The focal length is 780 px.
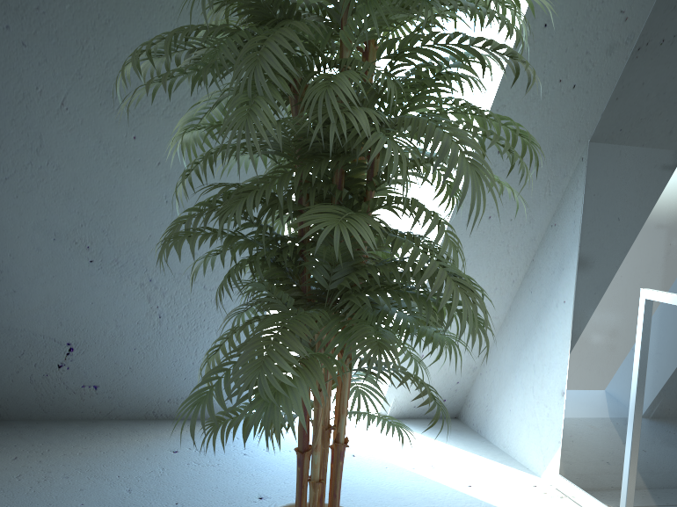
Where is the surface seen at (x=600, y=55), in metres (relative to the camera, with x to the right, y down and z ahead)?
(0.92, -0.69, 2.74)

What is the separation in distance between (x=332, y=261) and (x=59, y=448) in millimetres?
1961

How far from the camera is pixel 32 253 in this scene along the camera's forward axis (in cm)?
292

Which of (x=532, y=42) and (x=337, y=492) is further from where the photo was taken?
(x=532, y=42)

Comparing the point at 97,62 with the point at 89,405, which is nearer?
the point at 97,62

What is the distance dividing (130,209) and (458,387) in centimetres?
189

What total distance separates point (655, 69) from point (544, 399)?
136 centimetres

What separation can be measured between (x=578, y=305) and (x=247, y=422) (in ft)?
5.30

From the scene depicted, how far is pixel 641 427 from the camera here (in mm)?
2568

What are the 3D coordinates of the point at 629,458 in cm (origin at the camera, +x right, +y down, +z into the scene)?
(91, 64, 241)

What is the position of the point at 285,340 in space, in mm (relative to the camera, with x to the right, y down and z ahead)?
(-103, 169, 1509)

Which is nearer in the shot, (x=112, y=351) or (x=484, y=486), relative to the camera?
(x=484, y=486)

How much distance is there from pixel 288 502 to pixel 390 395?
3.88 feet

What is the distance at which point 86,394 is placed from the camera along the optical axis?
11.4 feet

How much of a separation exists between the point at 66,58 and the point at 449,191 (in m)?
1.28

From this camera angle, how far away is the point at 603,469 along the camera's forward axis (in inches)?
109

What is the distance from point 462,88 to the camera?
183cm

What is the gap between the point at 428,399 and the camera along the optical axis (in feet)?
6.62

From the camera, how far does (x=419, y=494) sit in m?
2.90

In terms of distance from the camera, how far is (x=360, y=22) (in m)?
1.77

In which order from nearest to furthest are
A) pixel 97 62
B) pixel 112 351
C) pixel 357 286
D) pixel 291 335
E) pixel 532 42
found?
1. pixel 291 335
2. pixel 357 286
3. pixel 97 62
4. pixel 532 42
5. pixel 112 351

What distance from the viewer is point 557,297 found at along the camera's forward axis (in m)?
3.13

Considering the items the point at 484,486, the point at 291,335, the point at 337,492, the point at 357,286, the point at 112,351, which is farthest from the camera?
the point at 112,351
